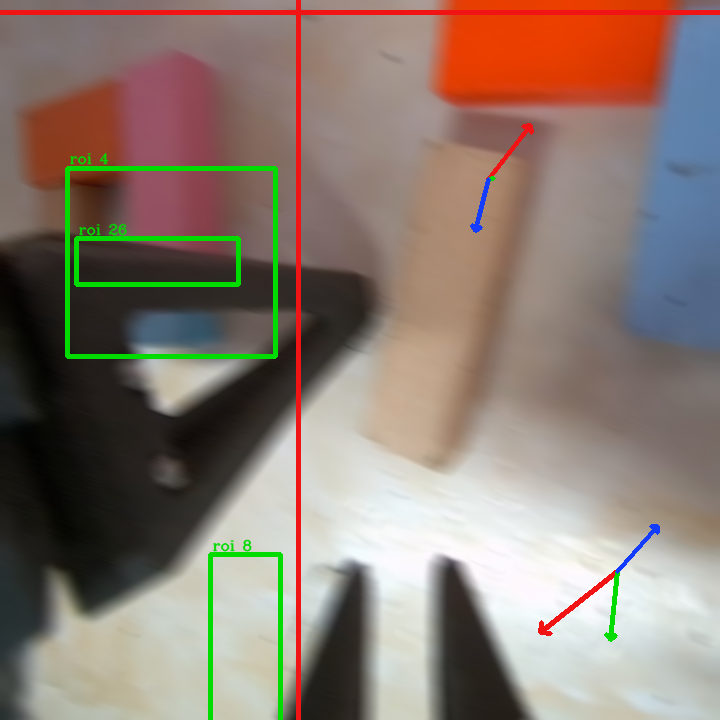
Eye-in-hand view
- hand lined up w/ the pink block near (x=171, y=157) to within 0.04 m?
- No.
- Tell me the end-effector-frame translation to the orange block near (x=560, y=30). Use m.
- 0.036 m right, 0.090 m up and 0.061 m forward from the fingertips.
